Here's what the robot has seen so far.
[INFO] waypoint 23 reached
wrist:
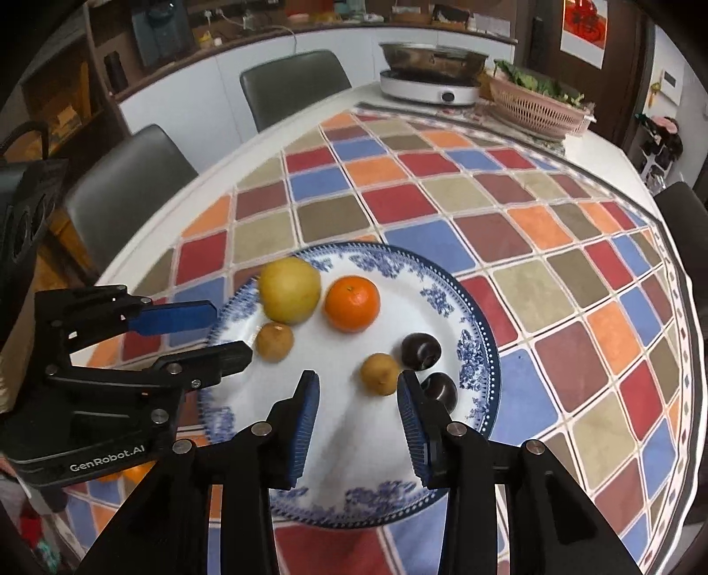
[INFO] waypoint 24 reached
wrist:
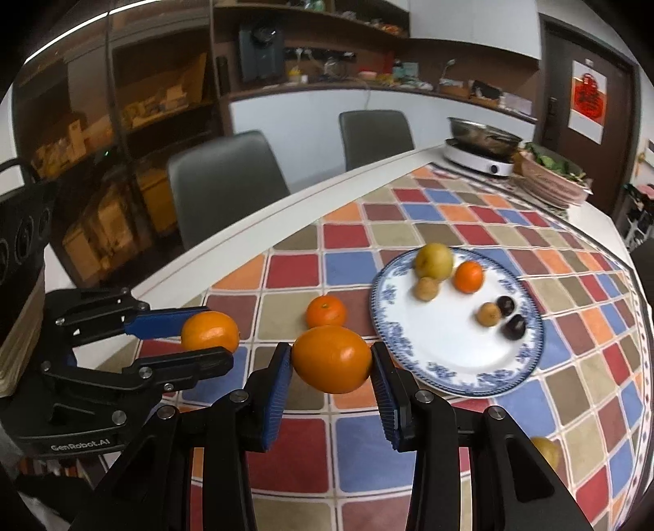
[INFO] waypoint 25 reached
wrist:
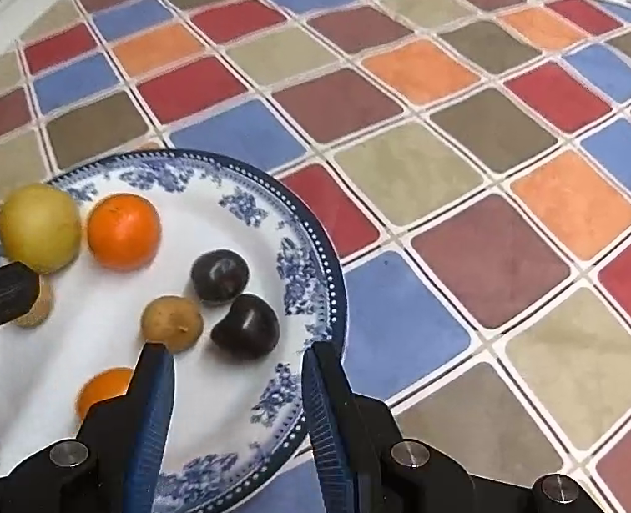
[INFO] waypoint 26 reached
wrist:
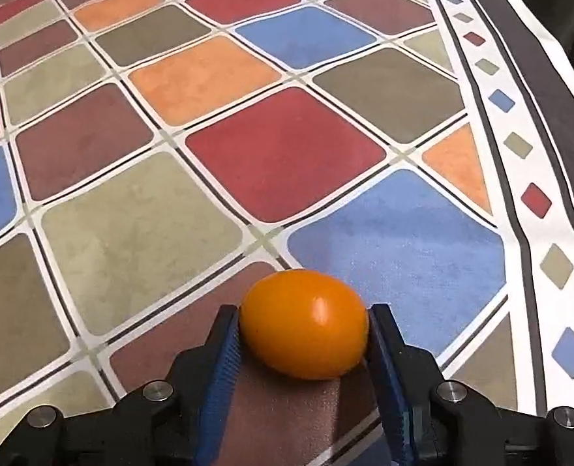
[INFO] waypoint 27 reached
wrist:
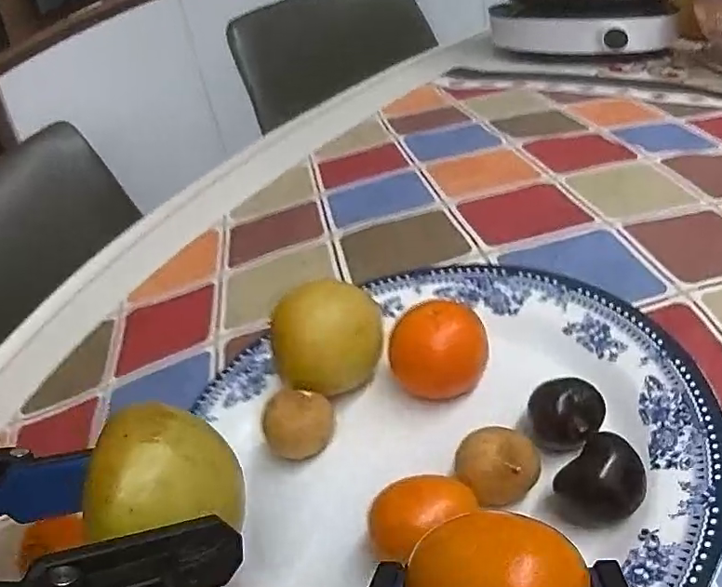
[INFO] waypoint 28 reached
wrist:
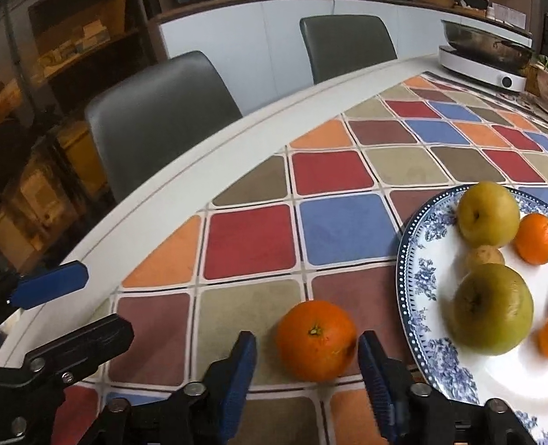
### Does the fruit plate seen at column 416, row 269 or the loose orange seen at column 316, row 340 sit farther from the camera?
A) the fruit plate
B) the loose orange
A

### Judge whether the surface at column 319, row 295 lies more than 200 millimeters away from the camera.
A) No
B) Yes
A

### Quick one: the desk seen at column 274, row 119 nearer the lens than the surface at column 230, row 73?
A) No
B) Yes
B

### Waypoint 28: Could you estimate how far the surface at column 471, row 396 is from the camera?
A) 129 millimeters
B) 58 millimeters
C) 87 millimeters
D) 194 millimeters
C

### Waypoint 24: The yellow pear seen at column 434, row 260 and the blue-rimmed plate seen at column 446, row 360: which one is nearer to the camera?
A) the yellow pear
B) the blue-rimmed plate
B

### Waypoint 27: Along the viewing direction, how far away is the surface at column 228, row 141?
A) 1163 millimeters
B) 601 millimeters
A

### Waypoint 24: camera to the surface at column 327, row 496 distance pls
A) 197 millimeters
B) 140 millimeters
B

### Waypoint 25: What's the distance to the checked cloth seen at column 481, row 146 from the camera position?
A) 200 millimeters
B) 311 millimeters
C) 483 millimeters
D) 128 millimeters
B

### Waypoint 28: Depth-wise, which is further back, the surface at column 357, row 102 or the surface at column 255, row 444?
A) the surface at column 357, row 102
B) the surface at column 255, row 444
A

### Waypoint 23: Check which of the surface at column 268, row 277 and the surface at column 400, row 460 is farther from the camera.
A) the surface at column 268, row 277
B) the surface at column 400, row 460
A

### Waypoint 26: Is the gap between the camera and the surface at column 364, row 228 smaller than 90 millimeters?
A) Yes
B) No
B

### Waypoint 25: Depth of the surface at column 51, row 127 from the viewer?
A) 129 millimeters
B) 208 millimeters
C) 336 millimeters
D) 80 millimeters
C

